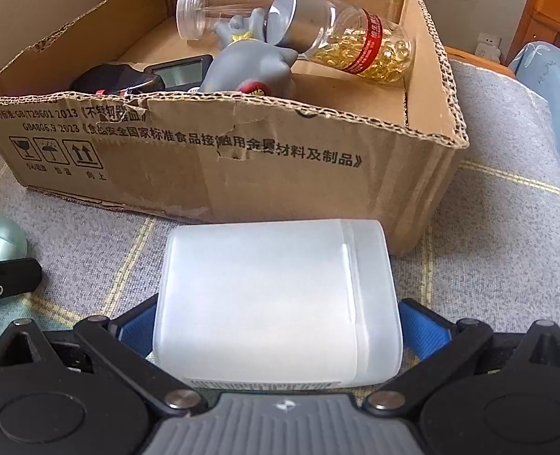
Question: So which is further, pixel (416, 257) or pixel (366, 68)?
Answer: Pixel (366, 68)

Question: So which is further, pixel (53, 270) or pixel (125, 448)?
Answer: Pixel (53, 270)

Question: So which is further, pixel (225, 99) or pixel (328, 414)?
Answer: Pixel (225, 99)

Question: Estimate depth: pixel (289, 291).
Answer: 0.11 m

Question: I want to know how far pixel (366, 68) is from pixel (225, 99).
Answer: 0.13 m

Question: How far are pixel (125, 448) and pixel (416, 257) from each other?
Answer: 0.16 m

